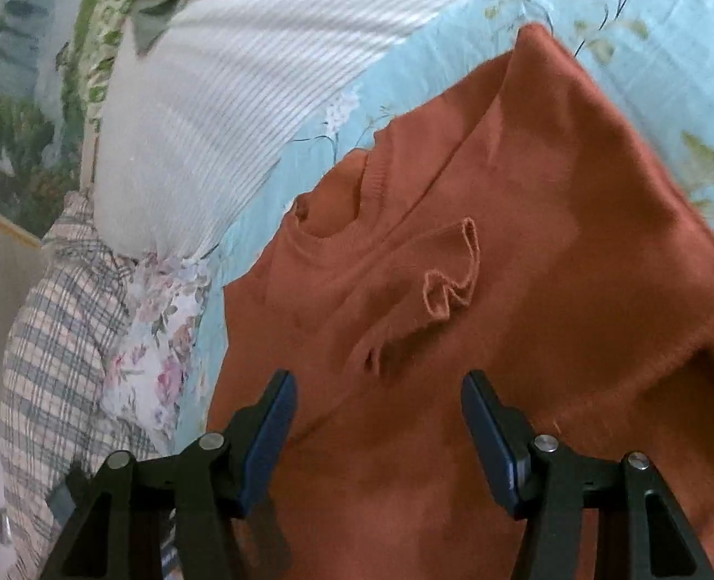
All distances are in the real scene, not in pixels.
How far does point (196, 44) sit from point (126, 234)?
19.27 inches

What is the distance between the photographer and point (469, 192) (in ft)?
0.626

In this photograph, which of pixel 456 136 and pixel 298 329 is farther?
pixel 298 329

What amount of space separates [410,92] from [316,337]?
0.245 m

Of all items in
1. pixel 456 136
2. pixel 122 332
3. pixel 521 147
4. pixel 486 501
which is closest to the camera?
pixel 486 501

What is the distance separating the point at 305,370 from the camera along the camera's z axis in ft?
0.883

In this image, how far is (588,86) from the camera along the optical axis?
0.379 ft

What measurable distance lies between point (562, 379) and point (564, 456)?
53 mm

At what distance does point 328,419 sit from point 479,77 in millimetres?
263

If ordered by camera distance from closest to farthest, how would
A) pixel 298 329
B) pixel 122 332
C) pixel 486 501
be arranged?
pixel 486 501
pixel 298 329
pixel 122 332

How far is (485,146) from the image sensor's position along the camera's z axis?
0.186 meters

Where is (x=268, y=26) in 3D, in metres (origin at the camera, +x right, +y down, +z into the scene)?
(-0.111, -0.314, 0.303)

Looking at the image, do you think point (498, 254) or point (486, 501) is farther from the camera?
point (498, 254)

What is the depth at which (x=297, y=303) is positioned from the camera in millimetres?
321

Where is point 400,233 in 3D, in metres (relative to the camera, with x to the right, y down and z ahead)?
(0.030, -0.040, 0.234)

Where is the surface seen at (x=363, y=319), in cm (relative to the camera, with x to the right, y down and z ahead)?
(0.4, 2.1, 23.5)

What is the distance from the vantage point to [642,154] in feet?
0.306

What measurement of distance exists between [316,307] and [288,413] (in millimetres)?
190

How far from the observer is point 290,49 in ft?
1.083

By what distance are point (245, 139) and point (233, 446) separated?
0.471m

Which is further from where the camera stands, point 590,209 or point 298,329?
point 298,329

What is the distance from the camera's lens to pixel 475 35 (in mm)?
223

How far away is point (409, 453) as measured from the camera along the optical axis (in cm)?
16.1
